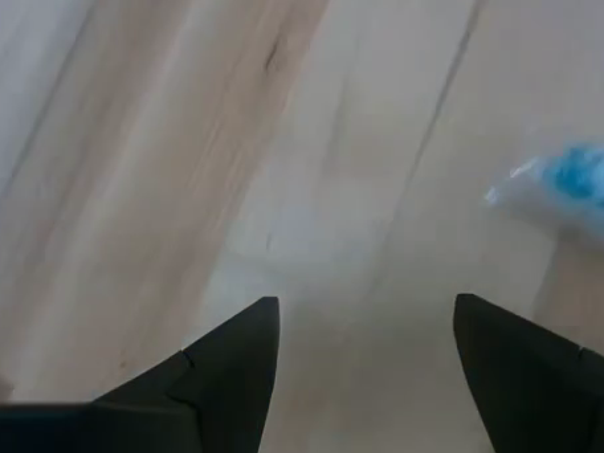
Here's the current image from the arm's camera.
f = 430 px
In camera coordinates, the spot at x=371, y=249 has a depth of 0.12 meters.
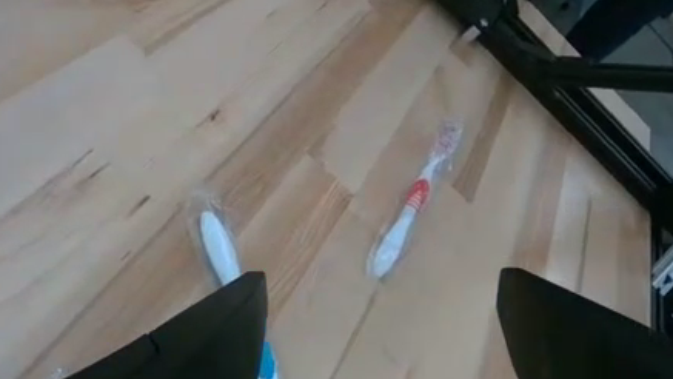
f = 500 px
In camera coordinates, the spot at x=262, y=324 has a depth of 0.10 meters.
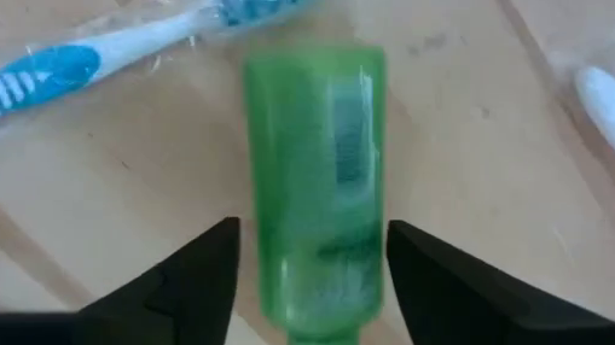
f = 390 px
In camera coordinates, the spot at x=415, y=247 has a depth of 0.09 meters.
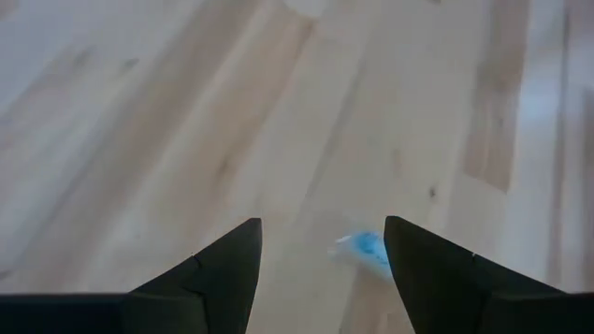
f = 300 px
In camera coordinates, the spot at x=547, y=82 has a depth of 0.27 meters.
